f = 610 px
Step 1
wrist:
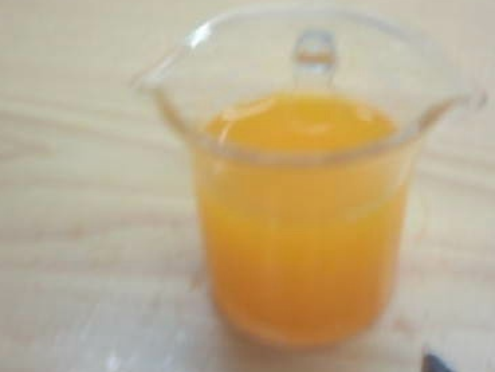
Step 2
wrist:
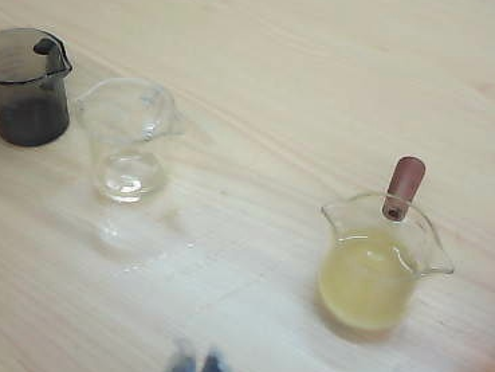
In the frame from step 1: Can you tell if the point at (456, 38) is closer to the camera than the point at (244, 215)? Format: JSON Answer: {"answer": false}
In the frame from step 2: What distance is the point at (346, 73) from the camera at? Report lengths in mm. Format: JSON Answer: {"answer_mm": 518}
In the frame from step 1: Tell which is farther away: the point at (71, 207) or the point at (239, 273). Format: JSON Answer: {"answer": "point at (71, 207)"}
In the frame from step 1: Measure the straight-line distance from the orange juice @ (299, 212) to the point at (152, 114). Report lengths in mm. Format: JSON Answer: {"answer_mm": 110}
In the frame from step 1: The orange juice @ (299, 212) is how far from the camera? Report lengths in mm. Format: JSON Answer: {"answer_mm": 128}
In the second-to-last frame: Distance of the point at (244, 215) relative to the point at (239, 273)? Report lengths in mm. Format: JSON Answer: {"answer_mm": 19}
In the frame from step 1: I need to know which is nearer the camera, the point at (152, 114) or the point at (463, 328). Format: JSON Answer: {"answer": "point at (463, 328)"}
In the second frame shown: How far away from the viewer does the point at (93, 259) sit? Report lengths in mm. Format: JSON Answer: {"answer_mm": 379}
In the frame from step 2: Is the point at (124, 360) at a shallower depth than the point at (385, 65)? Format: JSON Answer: {"answer": true}
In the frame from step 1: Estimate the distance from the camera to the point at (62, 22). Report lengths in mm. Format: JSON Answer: {"answer_mm": 279}
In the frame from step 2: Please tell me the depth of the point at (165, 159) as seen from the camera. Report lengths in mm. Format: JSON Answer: {"answer_mm": 436}
